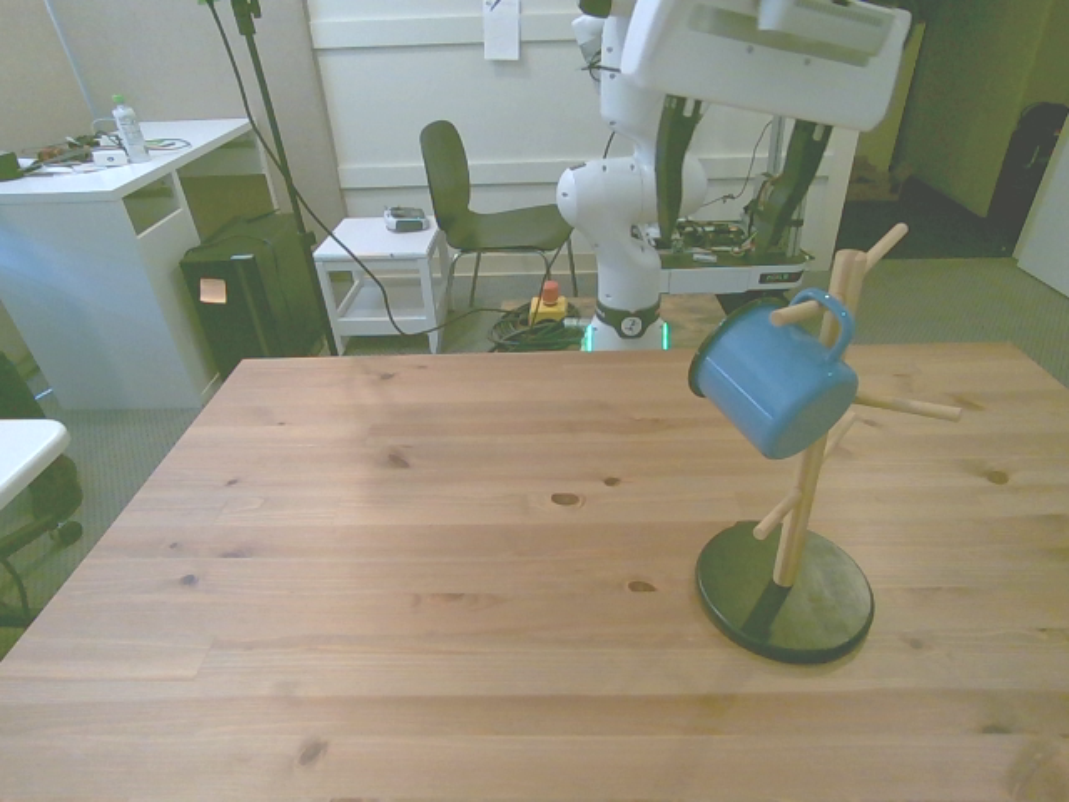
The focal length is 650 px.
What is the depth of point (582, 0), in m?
0.833
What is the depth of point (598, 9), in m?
0.840
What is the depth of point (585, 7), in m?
0.843
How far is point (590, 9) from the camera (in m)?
0.844
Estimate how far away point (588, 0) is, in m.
0.827
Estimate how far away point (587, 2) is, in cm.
83.0
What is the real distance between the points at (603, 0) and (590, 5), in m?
0.020
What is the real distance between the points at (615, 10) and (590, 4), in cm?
3.8
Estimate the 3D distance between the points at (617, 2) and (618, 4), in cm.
0.4
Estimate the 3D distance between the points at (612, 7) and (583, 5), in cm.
3.7
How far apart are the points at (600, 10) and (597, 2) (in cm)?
1.9
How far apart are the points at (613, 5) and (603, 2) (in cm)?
1.6
